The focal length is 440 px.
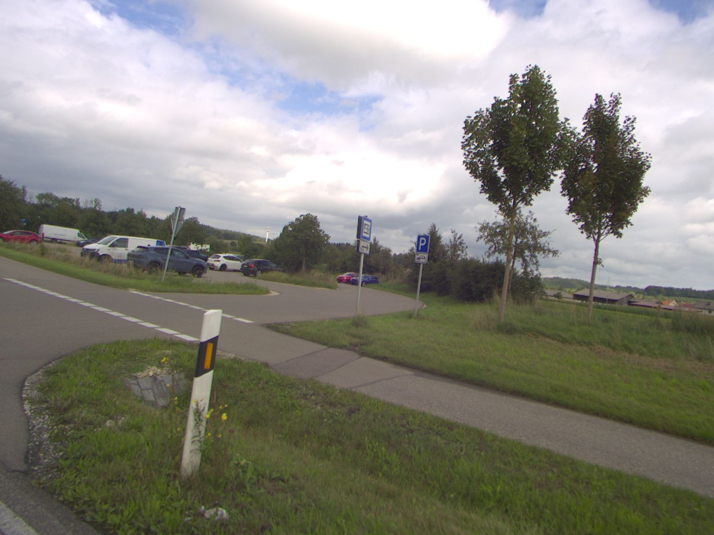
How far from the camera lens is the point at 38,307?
946 centimetres

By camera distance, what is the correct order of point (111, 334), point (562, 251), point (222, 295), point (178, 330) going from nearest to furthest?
point (111, 334) < point (178, 330) < point (222, 295) < point (562, 251)

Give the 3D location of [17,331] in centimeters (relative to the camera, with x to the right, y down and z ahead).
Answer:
(-521, 95, 697)

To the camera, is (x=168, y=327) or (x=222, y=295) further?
(x=222, y=295)

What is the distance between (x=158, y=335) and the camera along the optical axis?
776cm

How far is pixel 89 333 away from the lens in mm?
7490

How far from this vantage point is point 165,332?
8.48 meters

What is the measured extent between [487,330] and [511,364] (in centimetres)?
316

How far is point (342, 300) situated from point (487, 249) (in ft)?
29.7

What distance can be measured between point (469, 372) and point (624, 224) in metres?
10.4

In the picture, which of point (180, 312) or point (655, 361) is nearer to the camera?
point (655, 361)

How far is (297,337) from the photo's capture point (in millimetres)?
10077

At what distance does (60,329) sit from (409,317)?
33.5 feet

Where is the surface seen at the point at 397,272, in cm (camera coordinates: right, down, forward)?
(484, 59, 5202)

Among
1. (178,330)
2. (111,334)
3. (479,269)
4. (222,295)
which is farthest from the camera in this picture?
(479,269)

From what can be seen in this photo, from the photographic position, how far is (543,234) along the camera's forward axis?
2122 cm

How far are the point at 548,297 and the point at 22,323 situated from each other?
786 inches

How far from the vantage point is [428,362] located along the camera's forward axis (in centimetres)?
853

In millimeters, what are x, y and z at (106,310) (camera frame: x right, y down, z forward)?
(-5683, 947, 10265)

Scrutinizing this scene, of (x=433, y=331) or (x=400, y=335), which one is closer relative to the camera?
(x=400, y=335)

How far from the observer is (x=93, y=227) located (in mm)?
60917

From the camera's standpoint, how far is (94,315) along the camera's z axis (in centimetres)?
937

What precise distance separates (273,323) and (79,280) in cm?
1025
